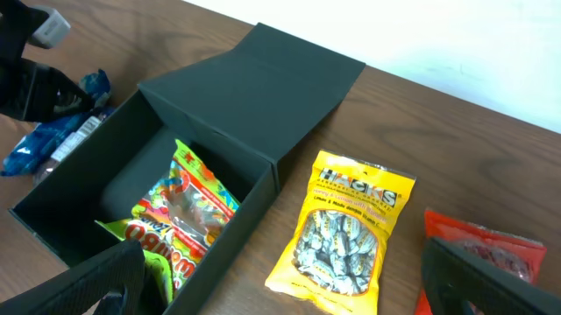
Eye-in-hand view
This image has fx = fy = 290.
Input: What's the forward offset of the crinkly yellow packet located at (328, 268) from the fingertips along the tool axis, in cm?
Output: approximately 14.0 cm
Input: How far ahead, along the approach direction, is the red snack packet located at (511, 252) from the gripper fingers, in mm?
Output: approximately 138 mm
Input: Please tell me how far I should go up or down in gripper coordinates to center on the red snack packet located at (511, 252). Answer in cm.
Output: 12.6 cm down
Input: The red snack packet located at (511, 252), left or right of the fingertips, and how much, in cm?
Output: 22.4 cm right
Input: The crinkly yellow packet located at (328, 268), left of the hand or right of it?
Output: right
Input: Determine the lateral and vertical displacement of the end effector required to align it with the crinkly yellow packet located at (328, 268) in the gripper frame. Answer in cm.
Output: 4.9 cm right and 14.8 cm down
